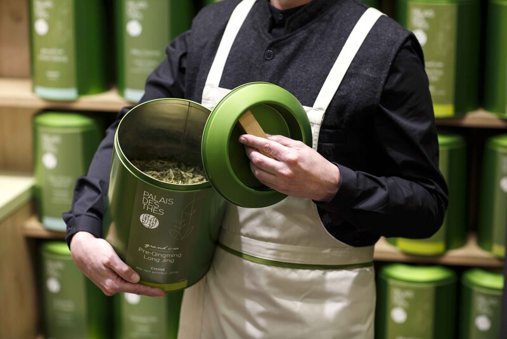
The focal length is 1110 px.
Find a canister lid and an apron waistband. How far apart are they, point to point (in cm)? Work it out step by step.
Canister lid: pixel (233, 152), depth ≈ 206.8 cm
Apron waistband: pixel (293, 264), depth ≈ 233.5 cm
Difference in the image plane ≈ 26.0 cm
Depth difference = 233.5 - 206.8 = 26.7 cm
Distance = √(difference in the image plane² + depth difference²) = √(26.0² + 26.7²) = 37.3 cm
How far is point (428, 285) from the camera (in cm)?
338.3
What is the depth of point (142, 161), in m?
2.245
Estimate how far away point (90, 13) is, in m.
3.383
